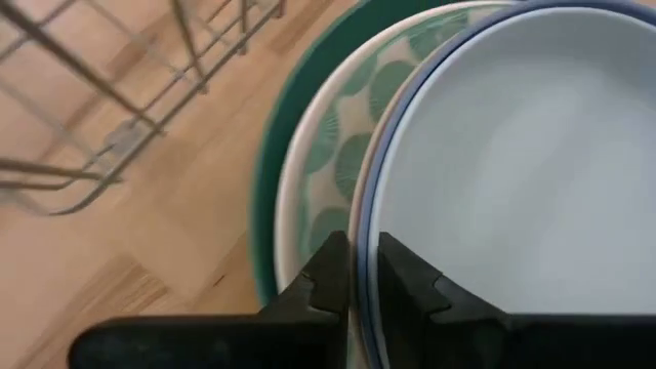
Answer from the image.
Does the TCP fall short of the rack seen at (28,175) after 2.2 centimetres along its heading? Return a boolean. true
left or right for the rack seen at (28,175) Left, I think.
